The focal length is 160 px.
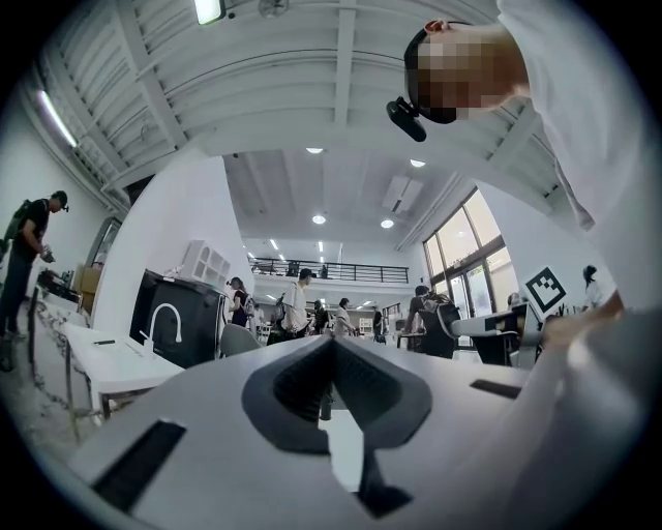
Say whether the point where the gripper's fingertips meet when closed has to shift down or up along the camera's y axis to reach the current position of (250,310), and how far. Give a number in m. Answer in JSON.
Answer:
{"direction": "down", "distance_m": 0.766}

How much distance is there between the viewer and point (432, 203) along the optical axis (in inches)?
177.50

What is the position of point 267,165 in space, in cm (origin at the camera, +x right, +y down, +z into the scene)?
(-218.4, -337.2, 462.4)

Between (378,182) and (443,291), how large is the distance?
4.431m

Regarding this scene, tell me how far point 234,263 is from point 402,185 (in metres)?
5.365

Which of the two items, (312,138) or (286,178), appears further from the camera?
(286,178)

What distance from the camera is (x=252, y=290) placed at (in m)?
4.344

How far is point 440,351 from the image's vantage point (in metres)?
1.413

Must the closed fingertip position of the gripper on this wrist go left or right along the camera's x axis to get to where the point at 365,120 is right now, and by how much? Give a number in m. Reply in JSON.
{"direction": "right", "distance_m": 0.300}

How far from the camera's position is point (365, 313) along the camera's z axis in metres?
6.004

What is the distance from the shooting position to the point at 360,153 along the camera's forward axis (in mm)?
4106

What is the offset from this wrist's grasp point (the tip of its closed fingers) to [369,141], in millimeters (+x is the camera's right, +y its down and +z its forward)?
(341, -1154, 1066)

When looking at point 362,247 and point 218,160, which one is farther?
point 362,247

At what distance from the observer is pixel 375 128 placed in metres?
1.117

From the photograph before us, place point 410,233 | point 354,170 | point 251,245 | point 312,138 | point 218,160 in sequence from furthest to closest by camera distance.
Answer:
point 251,245, point 410,233, point 354,170, point 218,160, point 312,138

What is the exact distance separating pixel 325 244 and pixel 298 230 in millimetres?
1368

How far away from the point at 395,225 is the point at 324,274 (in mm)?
3628

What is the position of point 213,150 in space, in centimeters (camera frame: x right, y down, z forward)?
(-122.5, -117.7, 118.4)

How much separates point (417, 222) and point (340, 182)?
328.2cm

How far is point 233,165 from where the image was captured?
432.5 centimetres

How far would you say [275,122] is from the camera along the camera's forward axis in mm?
1083

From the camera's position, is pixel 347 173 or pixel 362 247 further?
pixel 362 247

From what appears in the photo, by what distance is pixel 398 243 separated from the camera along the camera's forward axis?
6710mm

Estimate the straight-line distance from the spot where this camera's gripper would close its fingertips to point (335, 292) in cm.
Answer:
606.8

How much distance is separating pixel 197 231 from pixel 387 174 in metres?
5.219

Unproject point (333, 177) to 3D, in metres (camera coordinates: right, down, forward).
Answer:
(0.085, -2.912, 4.903)

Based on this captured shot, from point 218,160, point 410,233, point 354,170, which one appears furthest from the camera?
point 410,233
